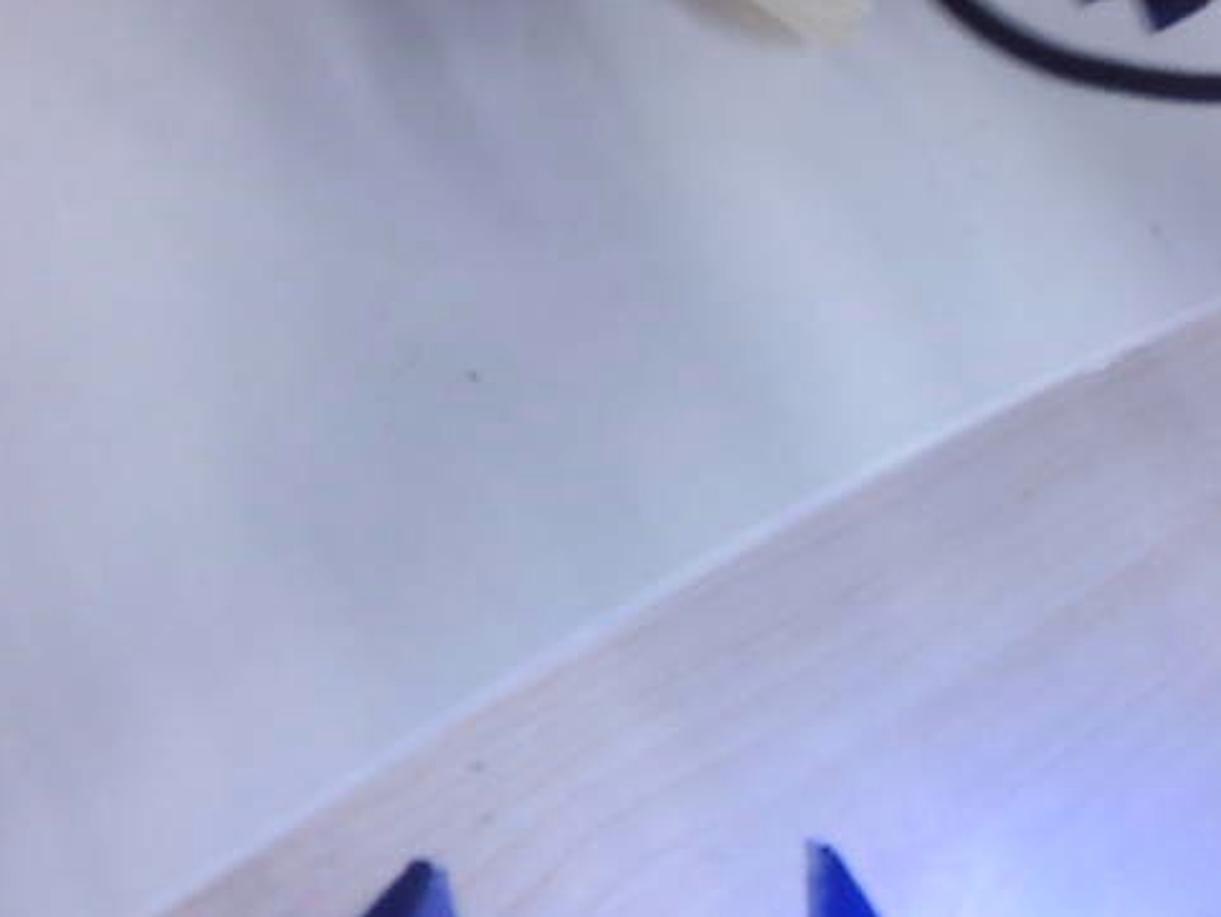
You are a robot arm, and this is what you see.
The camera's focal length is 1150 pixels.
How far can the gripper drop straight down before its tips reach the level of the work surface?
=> Approximately 10.9 cm
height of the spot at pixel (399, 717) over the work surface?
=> Approximately 0.0 cm
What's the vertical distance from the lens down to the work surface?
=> Approximately 20.7 cm
